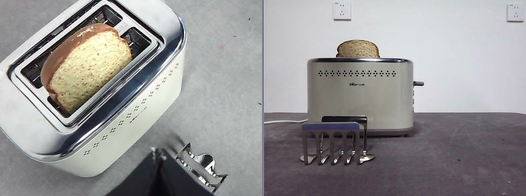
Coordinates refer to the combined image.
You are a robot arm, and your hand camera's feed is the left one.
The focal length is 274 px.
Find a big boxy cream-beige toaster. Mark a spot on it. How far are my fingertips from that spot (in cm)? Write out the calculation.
Where the fingertips would meet: pixel (158, 158), depth ≈ 13.3 cm
Big boxy cream-beige toaster: pixel (136, 108), depth ≈ 35.0 cm
Ahead = object depth - fingertip depth = 35.0 - 13.3 = 21.7 cm
Right of the fingertips ≈ -2.9 cm
Down from the fingertips ≈ -1.9 cm
Total distance = sqrt(ahead^2 + right^2 + down^2) = sqrt(21.7^2 + (-2.9)^2 + (-1.9)^2) = 22.0 cm
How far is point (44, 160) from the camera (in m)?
0.302
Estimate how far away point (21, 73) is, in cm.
33.5
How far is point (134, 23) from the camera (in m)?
0.357
